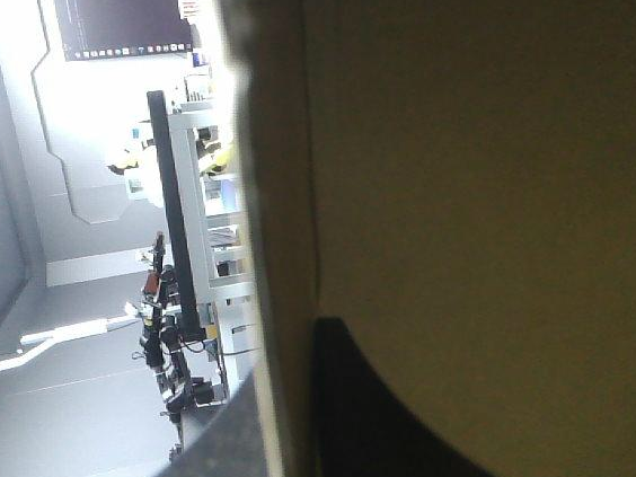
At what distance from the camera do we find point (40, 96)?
15.629 feet

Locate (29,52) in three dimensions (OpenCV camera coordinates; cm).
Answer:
(-243.8, -157.9, 463.4)

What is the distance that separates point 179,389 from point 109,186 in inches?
139.55

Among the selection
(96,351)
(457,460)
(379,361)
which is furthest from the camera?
(96,351)

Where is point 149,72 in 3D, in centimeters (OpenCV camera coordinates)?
(-150.3, -148.2, 489.4)

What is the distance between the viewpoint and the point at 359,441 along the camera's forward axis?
7.4cm

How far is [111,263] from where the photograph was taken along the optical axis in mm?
5368

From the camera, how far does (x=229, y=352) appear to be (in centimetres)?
223.2

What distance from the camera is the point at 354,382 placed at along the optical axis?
0.090m

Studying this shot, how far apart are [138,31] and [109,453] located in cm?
338.2

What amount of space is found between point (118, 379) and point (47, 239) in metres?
2.128

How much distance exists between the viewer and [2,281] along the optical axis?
4.689 m

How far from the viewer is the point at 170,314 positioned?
1.907 m

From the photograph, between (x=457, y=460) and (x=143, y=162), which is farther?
(x=143, y=162)

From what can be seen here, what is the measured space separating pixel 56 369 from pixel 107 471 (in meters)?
1.015

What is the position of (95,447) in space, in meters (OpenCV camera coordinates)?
(-1.322, 1.237, 3.365)

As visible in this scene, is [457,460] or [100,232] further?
[100,232]

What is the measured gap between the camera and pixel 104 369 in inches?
153.25

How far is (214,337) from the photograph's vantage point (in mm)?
2053

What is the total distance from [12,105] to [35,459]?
9.832ft

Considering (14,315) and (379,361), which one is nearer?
(379,361)

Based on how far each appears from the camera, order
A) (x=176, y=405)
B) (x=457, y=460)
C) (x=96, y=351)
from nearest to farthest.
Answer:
1. (x=457, y=460)
2. (x=176, y=405)
3. (x=96, y=351)

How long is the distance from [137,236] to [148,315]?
12.250 ft
